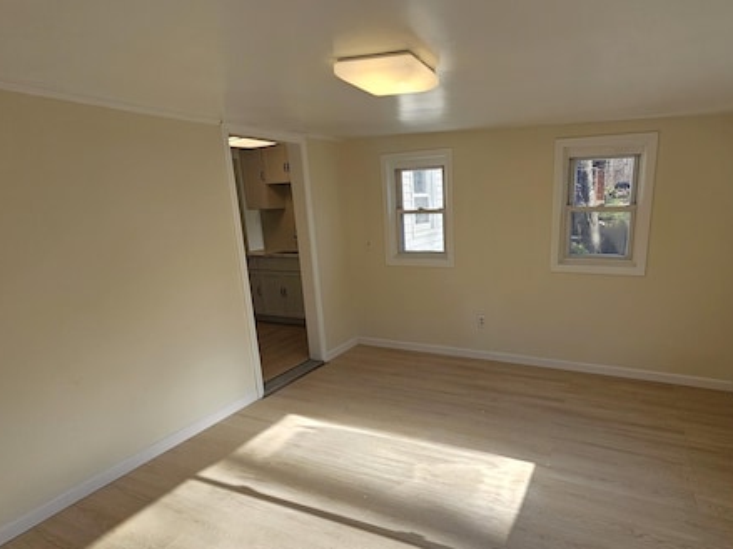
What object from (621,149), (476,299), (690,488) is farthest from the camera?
(476,299)

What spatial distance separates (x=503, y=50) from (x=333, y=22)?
0.63m

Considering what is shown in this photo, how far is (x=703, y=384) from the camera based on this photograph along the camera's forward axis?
281 centimetres

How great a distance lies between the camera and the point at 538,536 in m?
1.75

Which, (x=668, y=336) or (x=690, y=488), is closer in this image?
(x=690, y=488)

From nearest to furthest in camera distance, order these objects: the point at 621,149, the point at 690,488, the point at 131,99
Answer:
the point at 690,488 → the point at 131,99 → the point at 621,149

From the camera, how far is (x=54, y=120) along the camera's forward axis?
223 centimetres

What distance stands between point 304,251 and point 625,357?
3022 mm

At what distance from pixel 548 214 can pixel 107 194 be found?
9.88ft

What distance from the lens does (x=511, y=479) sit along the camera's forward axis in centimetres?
214

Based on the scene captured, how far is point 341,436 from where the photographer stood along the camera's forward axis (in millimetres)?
2776

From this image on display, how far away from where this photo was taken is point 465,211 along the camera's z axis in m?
3.57

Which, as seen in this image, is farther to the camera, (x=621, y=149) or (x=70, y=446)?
(x=621, y=149)

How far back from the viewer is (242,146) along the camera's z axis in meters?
4.68

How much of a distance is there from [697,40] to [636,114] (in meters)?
1.53

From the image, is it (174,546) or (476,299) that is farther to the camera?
(476,299)

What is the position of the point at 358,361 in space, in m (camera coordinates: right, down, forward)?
(-0.04, 0.86, 4.05)

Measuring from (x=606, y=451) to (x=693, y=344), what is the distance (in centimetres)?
136

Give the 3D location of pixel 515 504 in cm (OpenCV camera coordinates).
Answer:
(77, 118, 196)

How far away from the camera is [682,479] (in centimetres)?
193

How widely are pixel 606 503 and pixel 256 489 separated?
187cm

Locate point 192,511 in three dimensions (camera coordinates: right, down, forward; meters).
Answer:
(-0.86, 1.22, 2.24)

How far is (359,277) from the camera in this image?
436 centimetres
